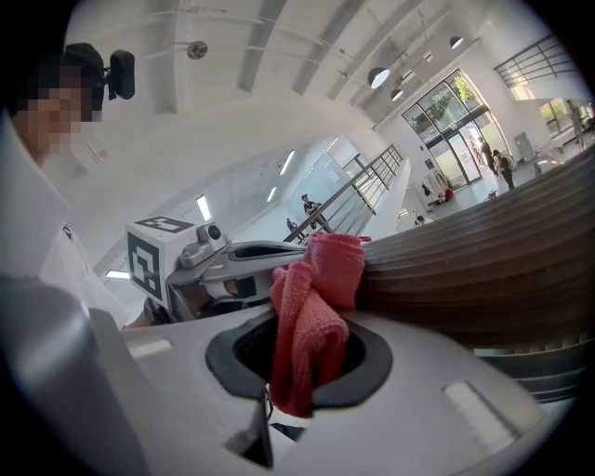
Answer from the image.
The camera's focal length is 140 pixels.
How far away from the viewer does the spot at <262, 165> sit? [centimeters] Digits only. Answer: 491.0
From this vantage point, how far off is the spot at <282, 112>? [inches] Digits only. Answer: 88.0
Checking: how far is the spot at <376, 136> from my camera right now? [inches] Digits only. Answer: 194.0
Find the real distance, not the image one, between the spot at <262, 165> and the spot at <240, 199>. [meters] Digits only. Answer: 1.929
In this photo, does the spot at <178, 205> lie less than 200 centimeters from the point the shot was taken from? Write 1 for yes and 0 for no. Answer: 1
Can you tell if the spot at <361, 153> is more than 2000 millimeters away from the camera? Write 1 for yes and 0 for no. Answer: 1
